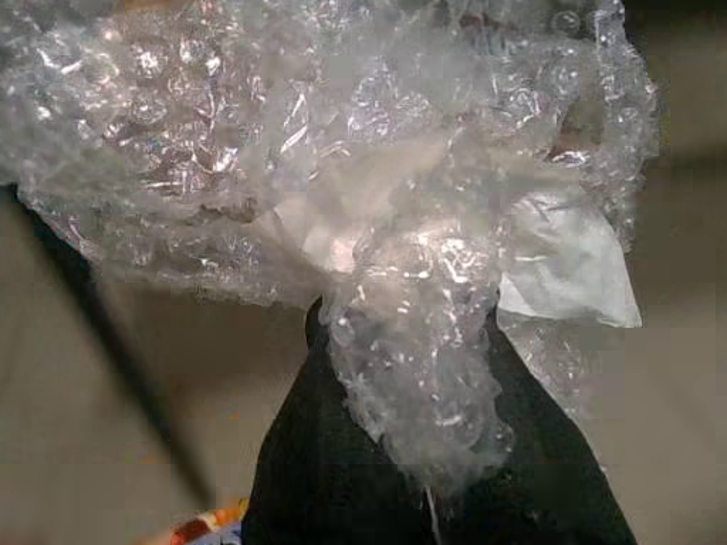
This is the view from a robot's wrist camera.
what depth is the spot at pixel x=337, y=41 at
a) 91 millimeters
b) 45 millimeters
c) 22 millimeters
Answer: a
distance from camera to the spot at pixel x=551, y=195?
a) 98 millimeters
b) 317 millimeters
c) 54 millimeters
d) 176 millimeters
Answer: a
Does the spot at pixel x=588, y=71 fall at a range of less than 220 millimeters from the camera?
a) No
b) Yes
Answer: b
